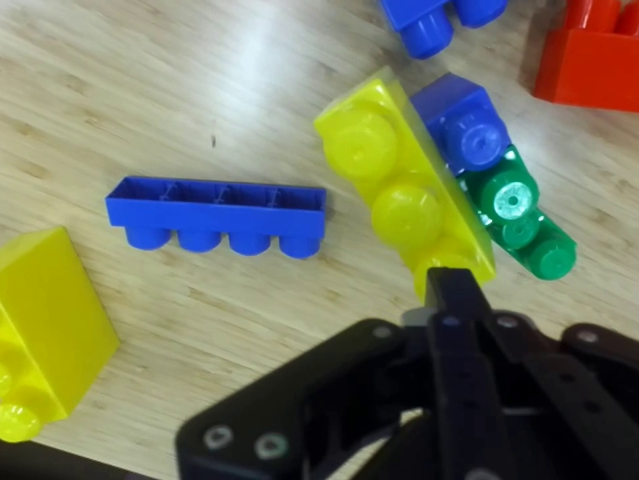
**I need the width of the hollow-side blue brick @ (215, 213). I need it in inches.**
Around 1.7 in, I'd say.

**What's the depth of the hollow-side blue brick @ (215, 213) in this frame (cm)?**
Roughly 30.1 cm from the viewpoint.

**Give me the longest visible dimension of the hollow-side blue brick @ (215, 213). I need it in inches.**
It's about 5.1 in long.

